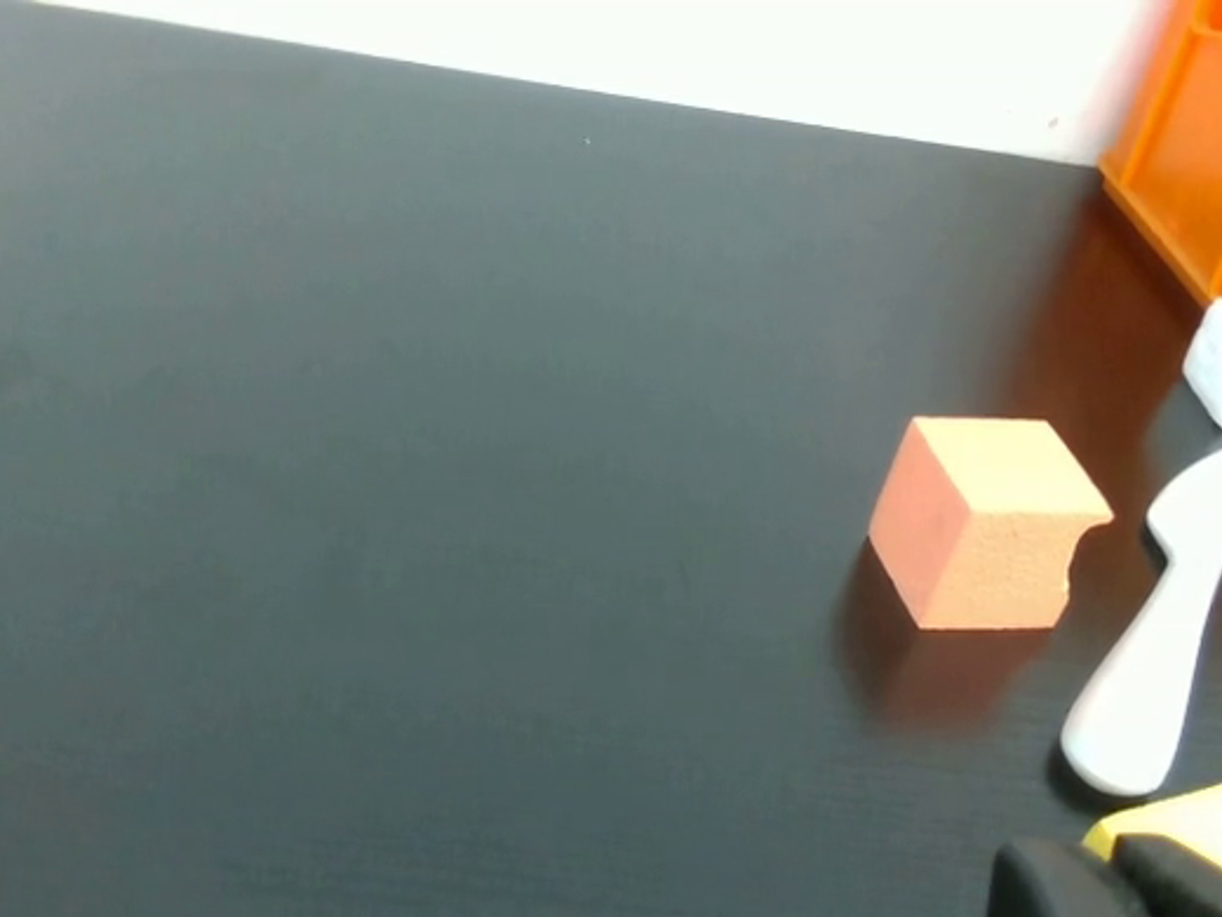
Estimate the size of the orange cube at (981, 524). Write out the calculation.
Physical span ≈ 5.3 cm
Opposite edges: (873, 521), (1089, 527)
Span in pixels = sqrt((1089 - 873)^2 + (527 - 521)^2) = 216 px
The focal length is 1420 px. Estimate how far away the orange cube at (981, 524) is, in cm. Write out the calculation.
Distance = focal length * physical span / span in pixels = 1420 * 5.3 / 216 = 34.8 cm
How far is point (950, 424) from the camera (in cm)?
34.8
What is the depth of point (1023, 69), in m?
0.575
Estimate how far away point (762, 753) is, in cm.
30.6
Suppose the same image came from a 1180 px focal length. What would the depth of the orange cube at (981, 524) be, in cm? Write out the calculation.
Distance = focal length * physical span / span in pixels = 1180 * 5.3 / 216 = 29.0 cm
